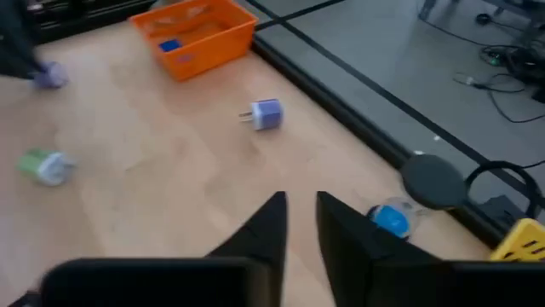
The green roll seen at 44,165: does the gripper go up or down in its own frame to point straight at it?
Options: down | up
down
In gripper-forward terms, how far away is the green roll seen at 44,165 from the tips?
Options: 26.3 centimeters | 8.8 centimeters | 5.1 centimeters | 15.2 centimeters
15.2 centimeters
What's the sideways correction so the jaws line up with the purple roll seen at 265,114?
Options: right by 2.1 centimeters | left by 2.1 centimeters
left by 2.1 centimeters
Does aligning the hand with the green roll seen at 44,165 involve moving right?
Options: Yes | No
No
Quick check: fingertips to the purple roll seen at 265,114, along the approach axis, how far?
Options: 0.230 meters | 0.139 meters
0.230 meters
